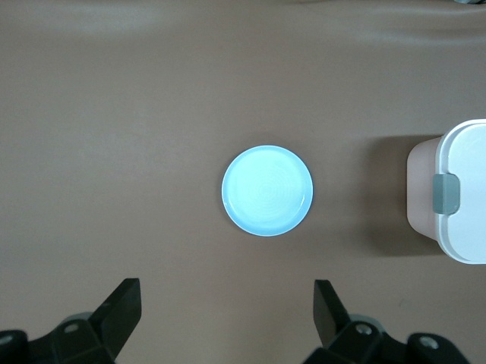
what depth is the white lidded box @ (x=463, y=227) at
47.4 centimeters, roughly.

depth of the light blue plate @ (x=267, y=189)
About 61.3 centimeters from the camera.

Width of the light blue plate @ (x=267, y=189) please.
It's about 18.7 centimeters across.

